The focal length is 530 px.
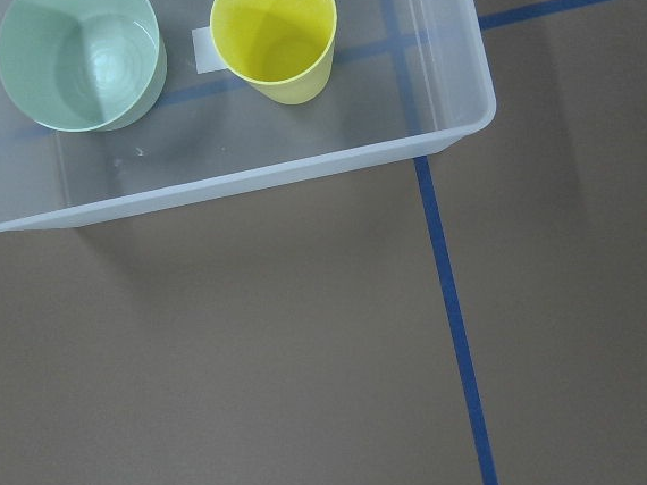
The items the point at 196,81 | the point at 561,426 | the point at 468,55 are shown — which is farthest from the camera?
the point at 196,81

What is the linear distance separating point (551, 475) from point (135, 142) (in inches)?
15.26

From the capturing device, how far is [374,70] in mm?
389

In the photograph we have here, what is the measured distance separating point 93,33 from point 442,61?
0.268m

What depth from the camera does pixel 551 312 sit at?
1.226 ft

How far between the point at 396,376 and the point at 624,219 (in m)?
0.194

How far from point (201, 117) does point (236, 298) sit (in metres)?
0.139

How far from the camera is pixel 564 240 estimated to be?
37.4 cm

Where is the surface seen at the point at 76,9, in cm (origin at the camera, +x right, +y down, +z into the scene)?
(-18.9, -17.9, 40.0)

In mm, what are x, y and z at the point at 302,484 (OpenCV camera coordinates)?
(-15, 176, 385)

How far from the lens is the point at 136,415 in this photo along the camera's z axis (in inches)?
15.60

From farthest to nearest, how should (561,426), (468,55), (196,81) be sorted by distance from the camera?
1. (196,81)
2. (561,426)
3. (468,55)

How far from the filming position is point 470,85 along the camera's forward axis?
1.008 ft

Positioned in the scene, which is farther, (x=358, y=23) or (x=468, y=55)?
(x=358, y=23)

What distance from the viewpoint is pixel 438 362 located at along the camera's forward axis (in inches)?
14.93

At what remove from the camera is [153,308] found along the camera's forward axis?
39.7 centimetres

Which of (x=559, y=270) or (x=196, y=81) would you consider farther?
(x=196, y=81)

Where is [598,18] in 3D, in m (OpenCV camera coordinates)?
(0.196, -0.159, 0.377)

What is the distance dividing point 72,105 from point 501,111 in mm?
325

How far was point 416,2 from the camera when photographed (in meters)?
0.386

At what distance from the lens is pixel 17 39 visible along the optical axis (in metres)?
0.382

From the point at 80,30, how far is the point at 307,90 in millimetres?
199

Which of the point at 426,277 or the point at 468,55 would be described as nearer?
the point at 468,55
